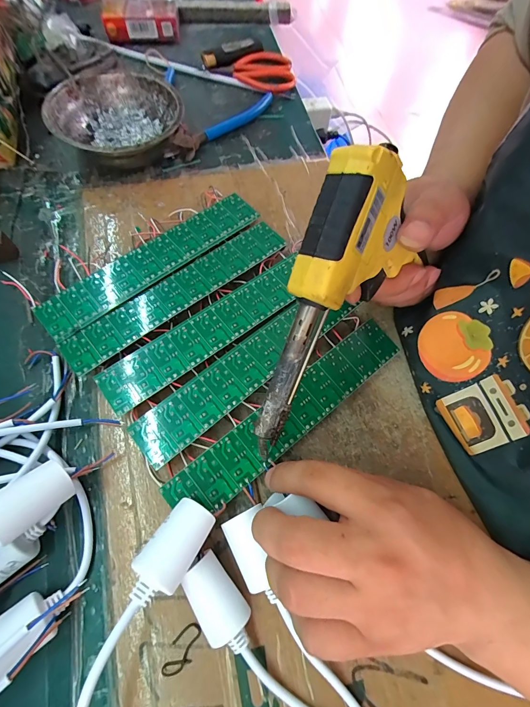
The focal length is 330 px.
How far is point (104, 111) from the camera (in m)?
0.308
